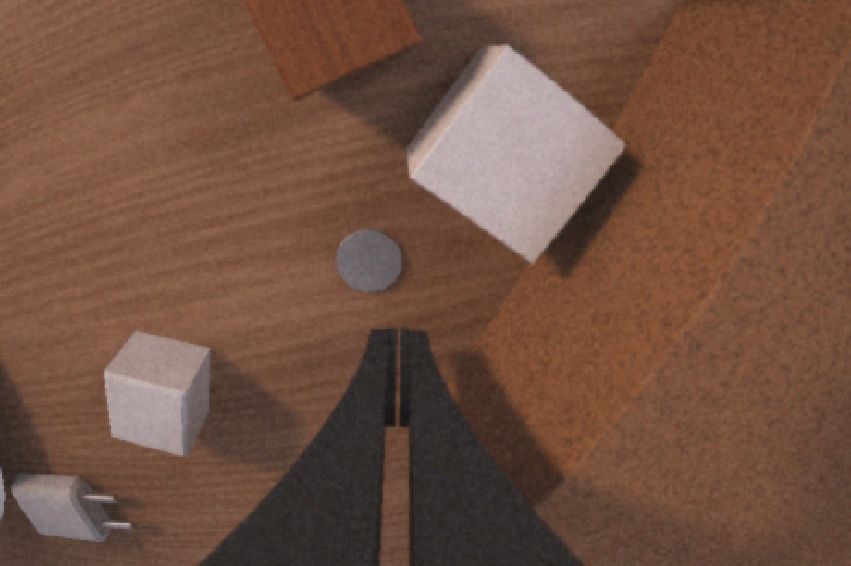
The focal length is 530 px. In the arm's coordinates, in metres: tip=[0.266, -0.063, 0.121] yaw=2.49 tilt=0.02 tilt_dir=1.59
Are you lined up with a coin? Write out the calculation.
Coin: at (369, 259)
Spot straight below the gripper: (398, 304)
Gap right in the image ≈ -0.009 m
Gap up in the image ≈ 0.017 m
Image right, in the arm's axes = (cos(yaw), sin(yaw)) = (cos(2.49), sin(2.49)) = (-0.795, 0.606)
Image up, in the arm's axes = (-sin(yaw), cos(yaw)) = (-0.606, -0.795)
Move = gap right × image right + gap up × image up = -0.009 × (-0.795, 0.606) + 0.017 × (-0.606, -0.795) = (-0.003, -0.019) m
New position = tip + move = (0.266, -0.063) + (-0.003, -0.019) = (0.263, -0.082) m
Length of the move = √((-0.003)² + (-0.019)²) = 0.019 m
Lined up (within 0.02 m)? 0.019 < 0.02, so yes
